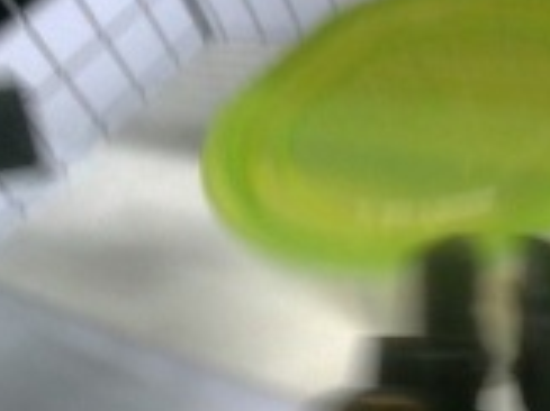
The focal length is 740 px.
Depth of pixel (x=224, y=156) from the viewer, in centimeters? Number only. 17.3
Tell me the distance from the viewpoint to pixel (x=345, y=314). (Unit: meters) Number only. 0.209
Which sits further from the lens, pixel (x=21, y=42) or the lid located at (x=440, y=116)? pixel (x=21, y=42)
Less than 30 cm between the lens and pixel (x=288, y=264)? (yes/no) yes
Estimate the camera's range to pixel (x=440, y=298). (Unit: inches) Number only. 3.5
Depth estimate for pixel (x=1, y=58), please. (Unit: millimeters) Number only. 499
